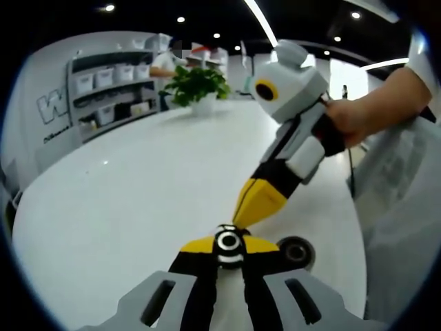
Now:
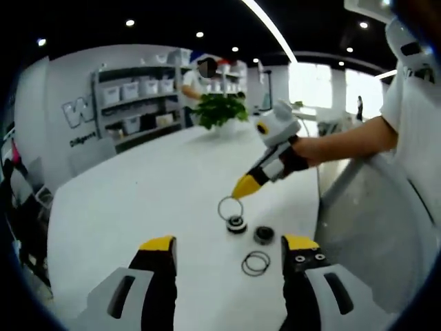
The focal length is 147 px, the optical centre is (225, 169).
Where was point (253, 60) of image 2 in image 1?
[235, 47]
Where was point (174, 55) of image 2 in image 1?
[152, 40]
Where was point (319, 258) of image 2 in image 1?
on the gripper
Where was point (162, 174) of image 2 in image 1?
[119, 159]
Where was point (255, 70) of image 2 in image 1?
[236, 57]
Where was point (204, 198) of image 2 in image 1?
[169, 188]
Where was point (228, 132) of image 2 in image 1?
[206, 110]
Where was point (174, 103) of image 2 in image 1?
[151, 90]
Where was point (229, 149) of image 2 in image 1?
[209, 125]
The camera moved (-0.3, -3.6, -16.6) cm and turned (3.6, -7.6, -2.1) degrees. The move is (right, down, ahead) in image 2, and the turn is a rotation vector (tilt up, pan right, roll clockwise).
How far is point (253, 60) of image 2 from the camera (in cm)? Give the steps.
Same point in image 1: (235, 47)
Lens distortion: too large to triangulate
Depth ≈ 400.8 cm
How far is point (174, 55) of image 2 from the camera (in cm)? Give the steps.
Same point in image 1: (152, 40)
Lens distortion: too large to triangulate
Depth ≈ 198.3 cm
